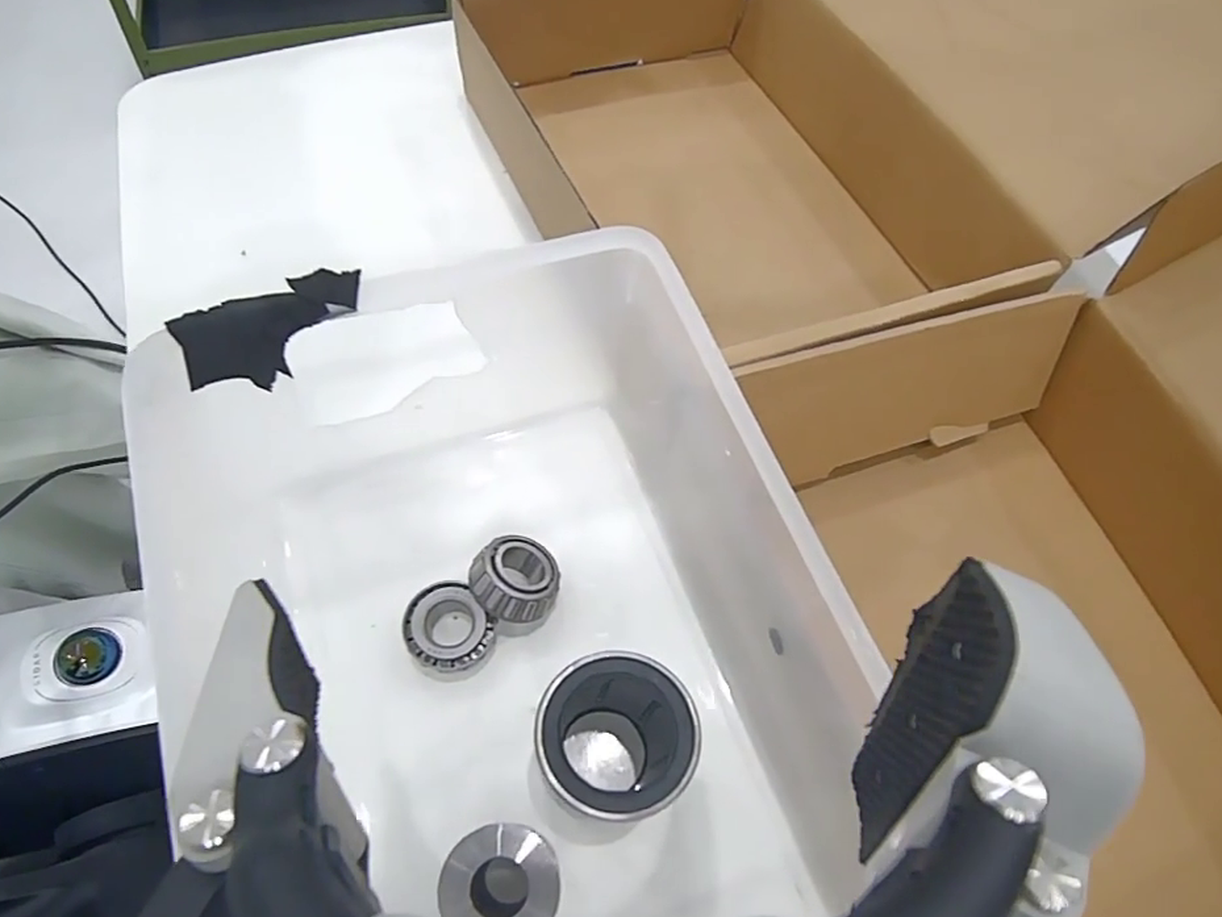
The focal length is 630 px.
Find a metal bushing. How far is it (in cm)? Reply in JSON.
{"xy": [614, 724], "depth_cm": 22.8}
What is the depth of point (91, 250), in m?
1.086
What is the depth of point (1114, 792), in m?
0.075
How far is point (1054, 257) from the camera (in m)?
0.294
